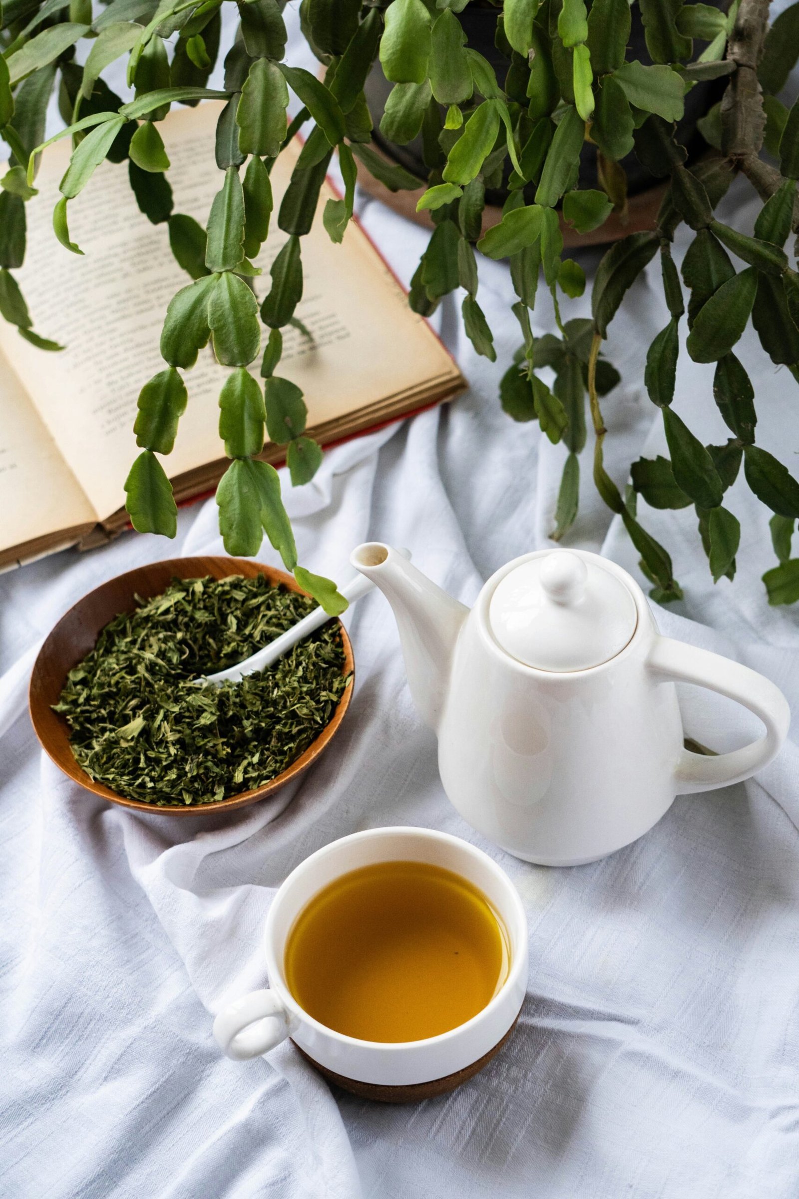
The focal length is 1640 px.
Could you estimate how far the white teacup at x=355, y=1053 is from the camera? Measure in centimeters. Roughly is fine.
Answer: 62 centimeters
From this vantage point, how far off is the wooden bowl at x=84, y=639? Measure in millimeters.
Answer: 836 millimeters
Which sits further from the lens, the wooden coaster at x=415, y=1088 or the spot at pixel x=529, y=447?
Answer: the spot at pixel x=529, y=447
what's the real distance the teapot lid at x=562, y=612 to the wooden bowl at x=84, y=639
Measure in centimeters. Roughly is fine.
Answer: 30 centimeters
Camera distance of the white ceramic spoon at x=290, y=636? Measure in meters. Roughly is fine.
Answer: 0.80 meters
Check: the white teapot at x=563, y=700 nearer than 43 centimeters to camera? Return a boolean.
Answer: false
